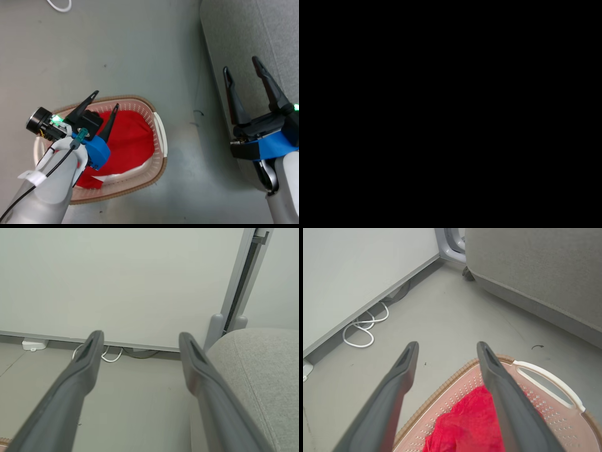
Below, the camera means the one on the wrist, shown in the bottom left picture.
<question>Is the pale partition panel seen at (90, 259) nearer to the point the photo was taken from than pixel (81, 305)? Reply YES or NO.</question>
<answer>YES</answer>
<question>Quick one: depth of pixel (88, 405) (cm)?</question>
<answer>59.9 cm</answer>
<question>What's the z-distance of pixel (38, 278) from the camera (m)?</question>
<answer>0.611 m</answer>
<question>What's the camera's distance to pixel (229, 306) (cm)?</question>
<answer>63.0 cm</answer>
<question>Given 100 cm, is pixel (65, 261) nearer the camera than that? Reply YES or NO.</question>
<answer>YES</answer>
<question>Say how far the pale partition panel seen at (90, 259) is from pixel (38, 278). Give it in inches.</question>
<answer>7.8 in</answer>
